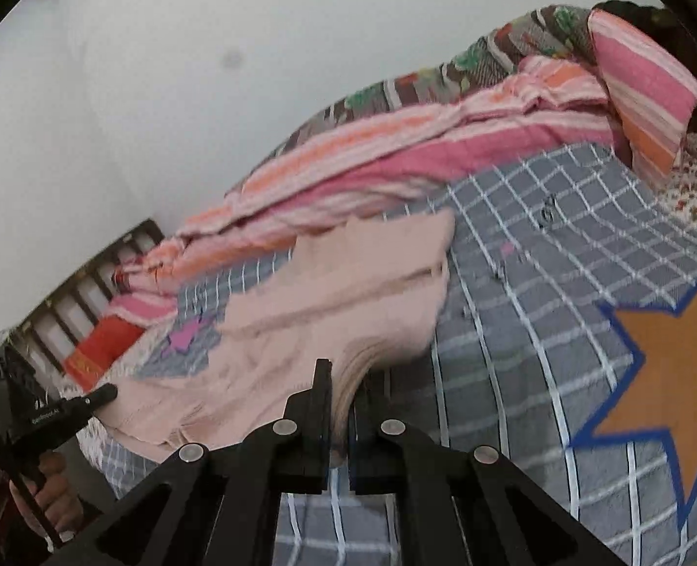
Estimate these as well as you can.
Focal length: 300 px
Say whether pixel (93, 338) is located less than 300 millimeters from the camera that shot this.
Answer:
no
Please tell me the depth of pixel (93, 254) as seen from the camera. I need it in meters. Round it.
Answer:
0.97 meters
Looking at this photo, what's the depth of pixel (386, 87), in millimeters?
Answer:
587 millimeters
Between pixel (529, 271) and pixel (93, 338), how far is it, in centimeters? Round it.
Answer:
122 centimeters
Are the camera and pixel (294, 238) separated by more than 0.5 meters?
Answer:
yes
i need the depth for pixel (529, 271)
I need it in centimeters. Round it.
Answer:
26 centimeters
